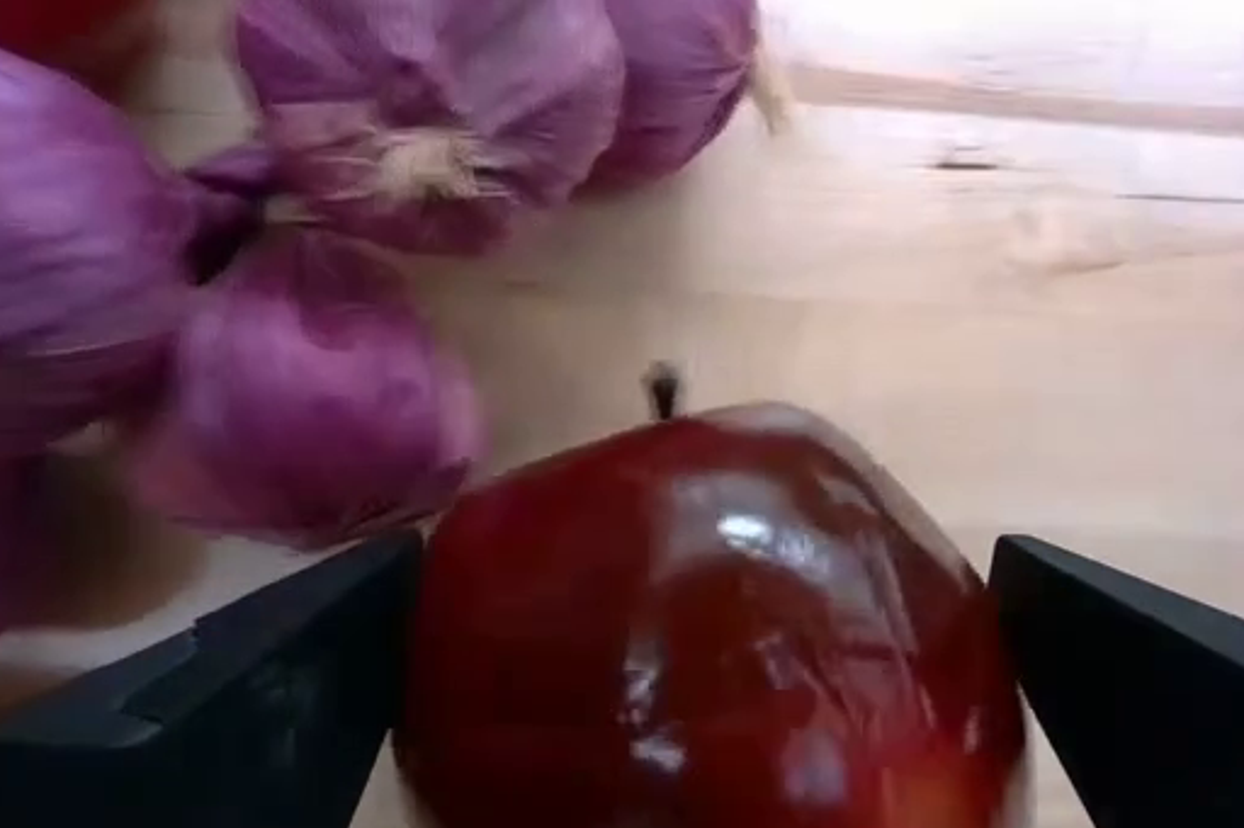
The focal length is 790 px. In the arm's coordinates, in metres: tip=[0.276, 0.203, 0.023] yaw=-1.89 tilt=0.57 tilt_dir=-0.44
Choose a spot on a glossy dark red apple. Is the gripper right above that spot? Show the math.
Glossy dark red apple: at (708, 634)
Spot straight below the gripper: (726, 570)
Offset right in the image ≈ -0.007 m
Offset up in the image ≈ -0.009 m
Image right, in the arm's axes = (cos(yaw), sin(yaw)) = (cos(-1.89), sin(-1.89)) = (-0.314, -0.949)
Image up, in the arm's axes = (-sin(yaw), cos(yaw)) = (0.949, -0.314)
Move = offset right × image right + offset up × image up = -0.007 × (-0.314, -0.949) + (-0.009) × (0.949, -0.314) = (-0.006, 0.009) m
Target = tip + move = (0.276, 0.203) + (-0.006, 0.009) = (0.270, 0.212) m
Length of the move = √((-0.006)² + 0.009²) = 0.011 m
Lined up (within 0.02 m)? 0.011 < 0.02, so yes
